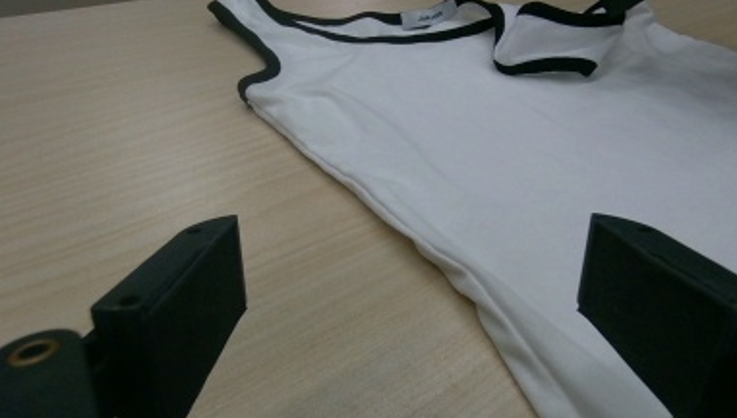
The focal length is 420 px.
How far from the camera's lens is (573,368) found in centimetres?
12.2

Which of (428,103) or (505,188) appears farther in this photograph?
(428,103)

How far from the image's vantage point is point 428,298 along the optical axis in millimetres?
147

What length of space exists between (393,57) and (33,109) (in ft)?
0.729

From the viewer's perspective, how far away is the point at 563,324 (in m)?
0.136

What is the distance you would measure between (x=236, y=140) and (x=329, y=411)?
0.151 m

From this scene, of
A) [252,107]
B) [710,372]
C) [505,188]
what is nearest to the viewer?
[710,372]

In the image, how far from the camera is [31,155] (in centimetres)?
21.2

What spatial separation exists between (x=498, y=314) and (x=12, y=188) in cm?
21.5

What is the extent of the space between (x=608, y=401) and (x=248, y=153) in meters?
0.181

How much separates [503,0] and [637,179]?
293 mm

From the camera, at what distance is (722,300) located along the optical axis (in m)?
0.062

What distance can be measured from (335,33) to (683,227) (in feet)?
0.841

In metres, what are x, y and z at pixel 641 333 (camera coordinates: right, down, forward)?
(0.052, 0.024, 0.079)

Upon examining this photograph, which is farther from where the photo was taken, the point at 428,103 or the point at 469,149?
the point at 428,103

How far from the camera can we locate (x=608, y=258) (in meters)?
0.087

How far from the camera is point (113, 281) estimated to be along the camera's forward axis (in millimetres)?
153

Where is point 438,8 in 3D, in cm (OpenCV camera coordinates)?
(6.0, -17.2, 35.7)

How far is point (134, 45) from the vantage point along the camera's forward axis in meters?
0.319

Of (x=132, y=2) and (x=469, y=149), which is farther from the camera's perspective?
(x=132, y=2)

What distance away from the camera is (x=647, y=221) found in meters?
0.173

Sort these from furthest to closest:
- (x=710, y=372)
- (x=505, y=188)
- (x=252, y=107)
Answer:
1. (x=252, y=107)
2. (x=505, y=188)
3. (x=710, y=372)

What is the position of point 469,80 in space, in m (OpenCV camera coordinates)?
(0.066, -0.084, 0.272)
